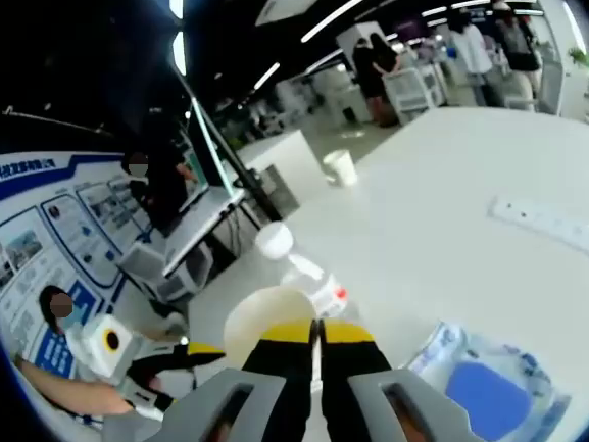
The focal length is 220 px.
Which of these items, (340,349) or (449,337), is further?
(449,337)

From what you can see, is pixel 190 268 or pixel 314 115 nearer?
pixel 190 268

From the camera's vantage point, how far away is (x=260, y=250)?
183 mm

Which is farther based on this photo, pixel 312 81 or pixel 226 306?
pixel 312 81

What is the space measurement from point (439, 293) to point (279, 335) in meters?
0.232

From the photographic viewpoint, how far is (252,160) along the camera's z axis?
1.813m

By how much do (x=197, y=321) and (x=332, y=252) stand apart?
1.189 ft

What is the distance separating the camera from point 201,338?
0.390m

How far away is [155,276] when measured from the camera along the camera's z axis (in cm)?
128.8

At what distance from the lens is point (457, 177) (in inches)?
13.70

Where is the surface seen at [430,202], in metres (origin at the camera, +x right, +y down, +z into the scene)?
(0.253, -0.036, 0.347)

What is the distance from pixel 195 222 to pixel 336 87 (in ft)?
14.463

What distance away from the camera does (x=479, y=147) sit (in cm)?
37.0

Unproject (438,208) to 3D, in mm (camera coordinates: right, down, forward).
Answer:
(256, -23, 324)

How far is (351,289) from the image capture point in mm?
307

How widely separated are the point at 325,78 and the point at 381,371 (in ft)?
15.789

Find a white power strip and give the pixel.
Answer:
[559, 229]

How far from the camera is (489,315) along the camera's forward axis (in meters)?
0.151
